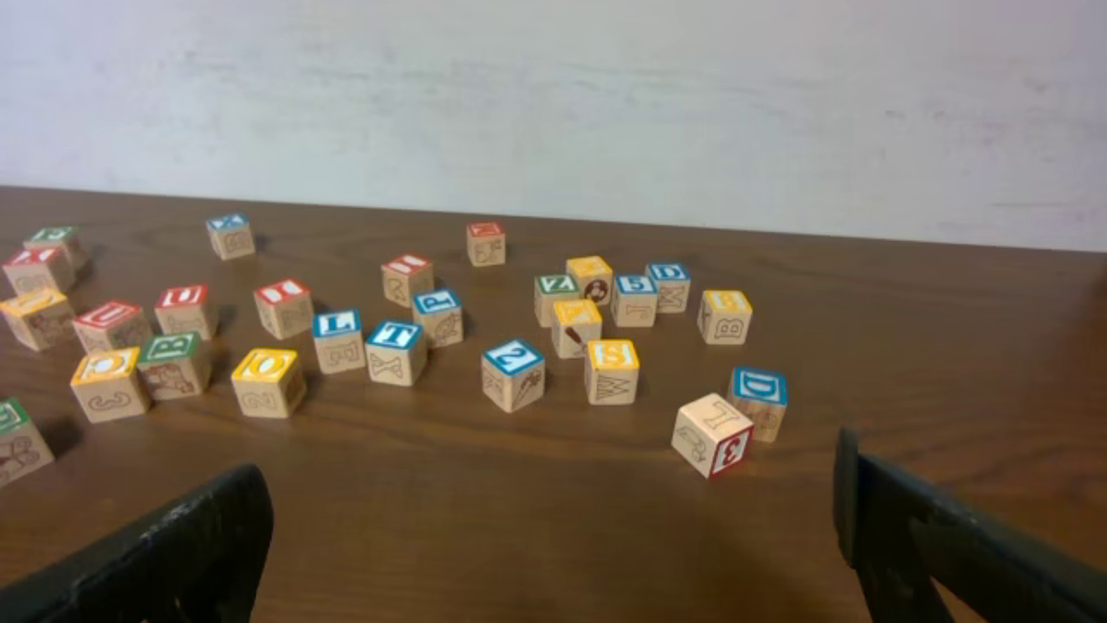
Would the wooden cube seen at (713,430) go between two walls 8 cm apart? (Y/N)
Y
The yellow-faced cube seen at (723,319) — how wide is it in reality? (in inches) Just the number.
1.5
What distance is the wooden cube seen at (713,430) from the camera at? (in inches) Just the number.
11.9
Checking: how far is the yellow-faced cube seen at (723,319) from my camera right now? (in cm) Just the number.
40.9
